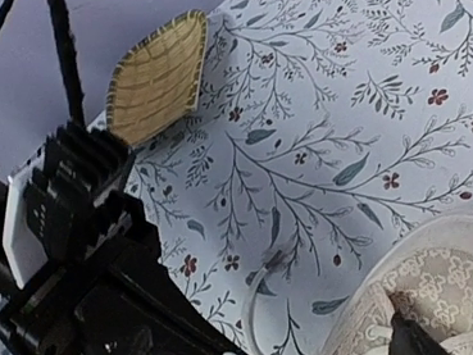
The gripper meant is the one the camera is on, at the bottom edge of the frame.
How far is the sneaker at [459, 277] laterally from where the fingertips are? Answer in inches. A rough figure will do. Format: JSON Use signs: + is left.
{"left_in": -4}

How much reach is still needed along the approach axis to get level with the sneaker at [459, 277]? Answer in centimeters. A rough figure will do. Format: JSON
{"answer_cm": 8}

